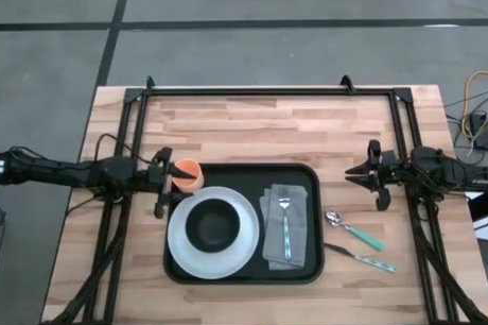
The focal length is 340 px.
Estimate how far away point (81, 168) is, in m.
0.854
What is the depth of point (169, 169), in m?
0.917
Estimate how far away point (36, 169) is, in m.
0.830
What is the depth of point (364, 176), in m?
0.881
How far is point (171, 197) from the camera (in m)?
0.877
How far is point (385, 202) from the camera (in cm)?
82.3
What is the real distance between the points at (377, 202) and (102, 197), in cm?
73.1
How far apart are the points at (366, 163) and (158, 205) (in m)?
0.551
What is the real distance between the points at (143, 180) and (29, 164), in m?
0.276
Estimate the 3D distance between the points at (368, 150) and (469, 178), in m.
0.254
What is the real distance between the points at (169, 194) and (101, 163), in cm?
19.2
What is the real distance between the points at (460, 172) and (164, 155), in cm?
76.2
